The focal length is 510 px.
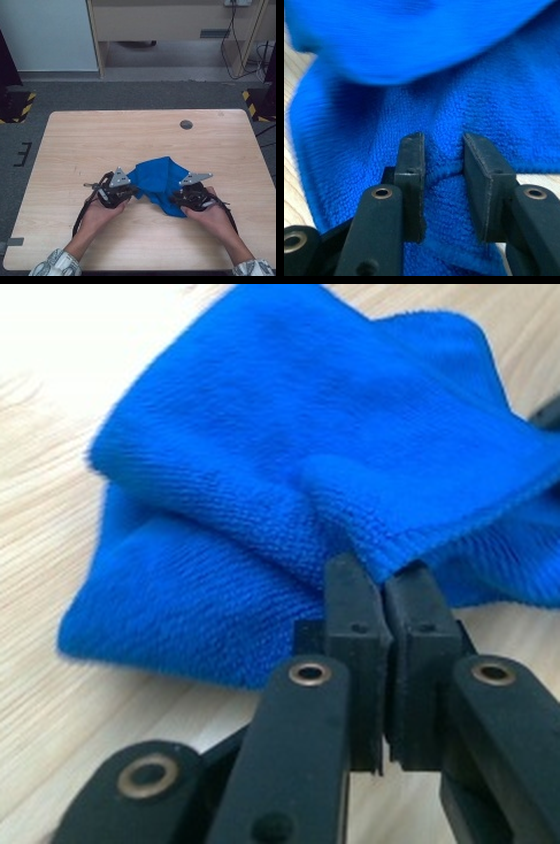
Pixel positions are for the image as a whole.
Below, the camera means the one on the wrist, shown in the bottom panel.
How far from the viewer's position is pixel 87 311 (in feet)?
0.85

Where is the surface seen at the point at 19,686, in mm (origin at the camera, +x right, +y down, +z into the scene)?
(-73, 35, 149)

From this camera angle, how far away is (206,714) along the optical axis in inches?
5.55

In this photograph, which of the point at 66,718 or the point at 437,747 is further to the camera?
the point at 66,718

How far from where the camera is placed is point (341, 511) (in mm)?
106

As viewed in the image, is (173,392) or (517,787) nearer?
(517,787)

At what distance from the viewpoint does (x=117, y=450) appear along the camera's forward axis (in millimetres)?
126

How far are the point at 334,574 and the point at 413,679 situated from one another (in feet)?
0.09

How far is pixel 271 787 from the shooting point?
0.05 m

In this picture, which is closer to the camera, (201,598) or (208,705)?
(201,598)

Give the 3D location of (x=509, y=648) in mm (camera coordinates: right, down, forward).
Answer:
(69, 25, 146)

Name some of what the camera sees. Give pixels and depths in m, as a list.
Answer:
- crumpled blue cloth (292, 434): 0.139 m

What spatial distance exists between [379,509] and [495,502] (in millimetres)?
26

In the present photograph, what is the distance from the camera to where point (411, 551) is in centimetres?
9.7

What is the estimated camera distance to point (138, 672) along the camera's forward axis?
149 mm

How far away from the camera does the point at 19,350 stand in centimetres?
24.3

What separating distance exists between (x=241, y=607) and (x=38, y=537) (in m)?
0.10
